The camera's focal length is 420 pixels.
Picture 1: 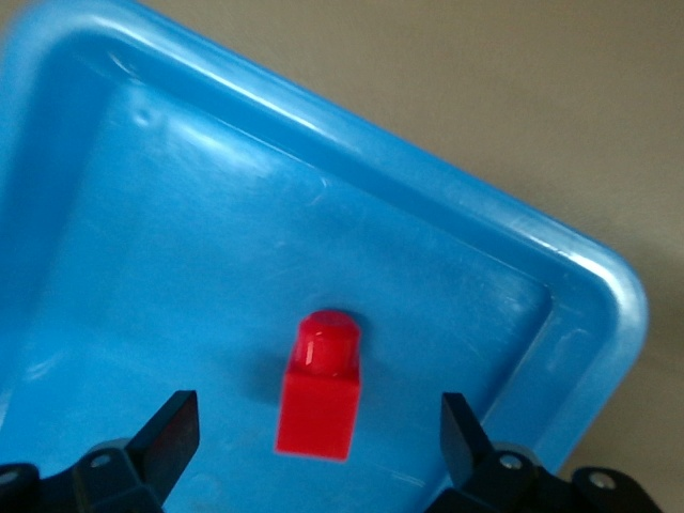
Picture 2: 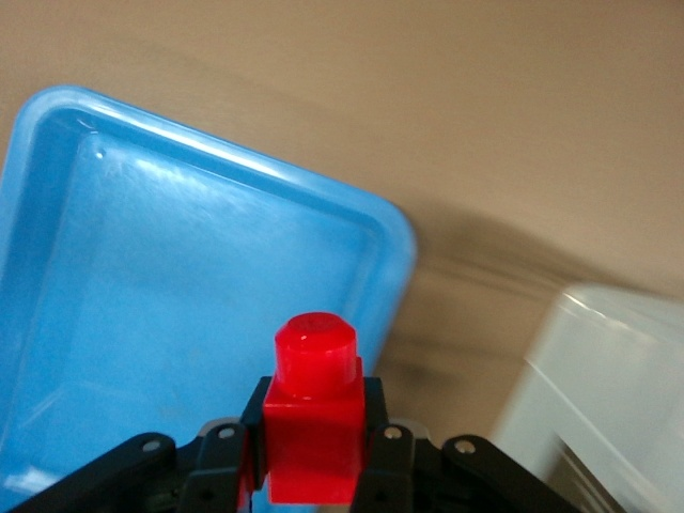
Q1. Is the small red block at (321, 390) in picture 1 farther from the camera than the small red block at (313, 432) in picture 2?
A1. Yes

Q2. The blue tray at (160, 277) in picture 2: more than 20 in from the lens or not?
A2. No

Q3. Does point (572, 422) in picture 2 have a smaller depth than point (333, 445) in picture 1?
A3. No

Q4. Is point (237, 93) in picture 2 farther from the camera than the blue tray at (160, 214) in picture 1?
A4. Yes

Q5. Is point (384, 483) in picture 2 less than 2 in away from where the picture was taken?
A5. No

